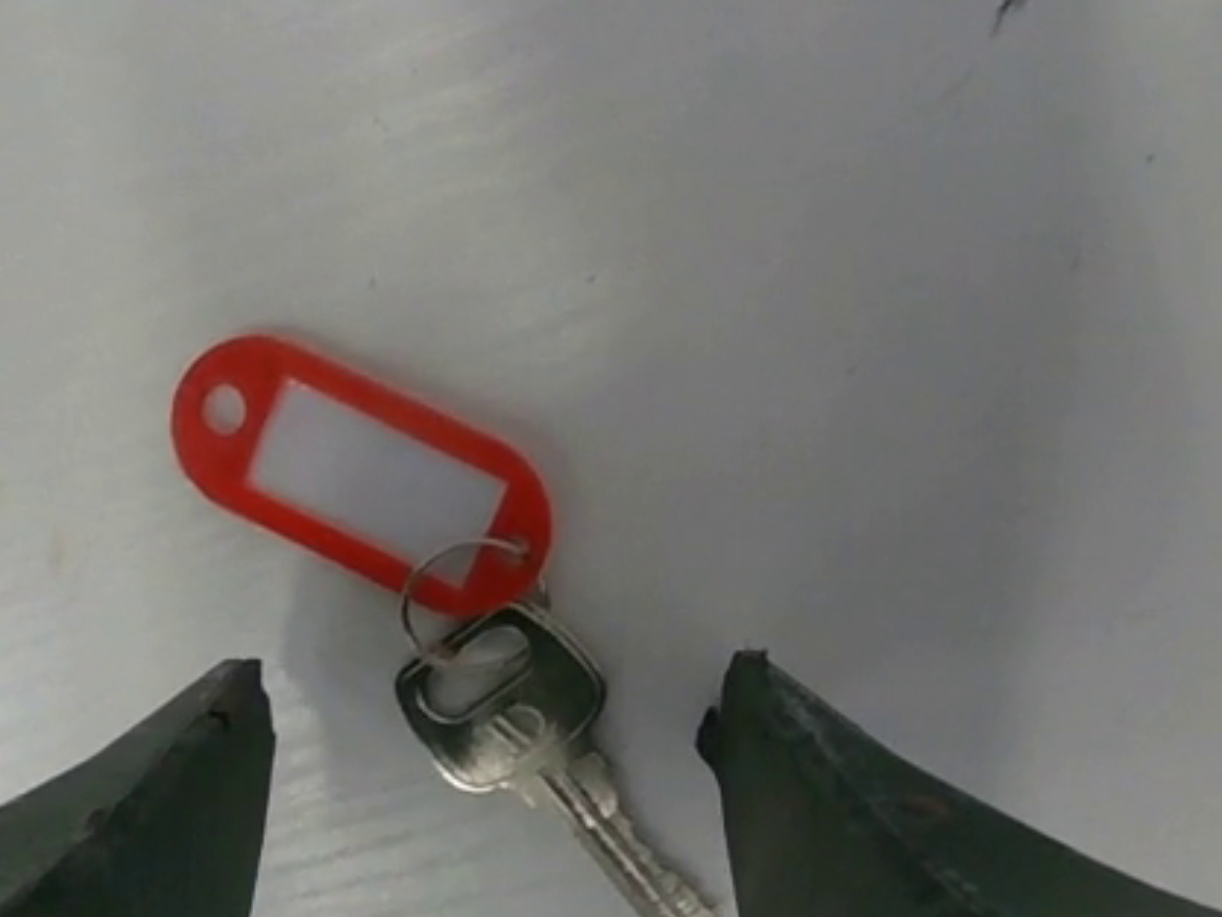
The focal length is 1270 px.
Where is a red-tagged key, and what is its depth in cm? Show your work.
Position in the image: (315, 449)
Opposite edges: (182, 383), (544, 564)
Size in the image = √((544 - 182)² + (564 - 383)²) = 405 px
Real size ≈ 4.9 cm
Depth = focal length × real size / size in the image = 1270 × 4.9 / 405 = 15.4 cm
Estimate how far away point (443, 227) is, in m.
0.147
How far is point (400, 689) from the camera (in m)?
0.158
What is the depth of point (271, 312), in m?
0.151
